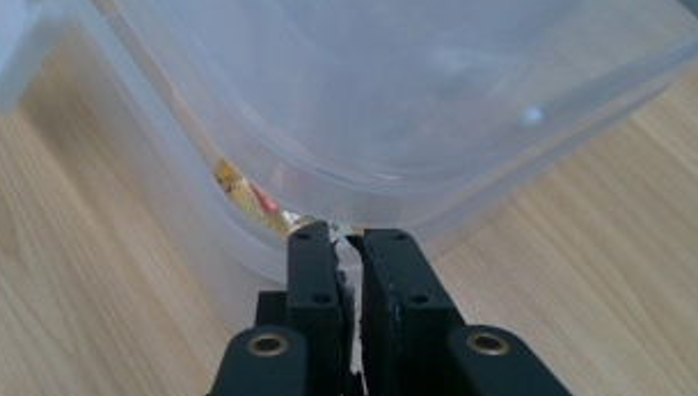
Pixel [19, 310] sits 18 cm from the camera.
When pixel [316, 378] and pixel [644, 211] are compared by camera distance, the farther is pixel [644, 211].
The z-distance from the camera to pixel [35, 367] is 17 cm.
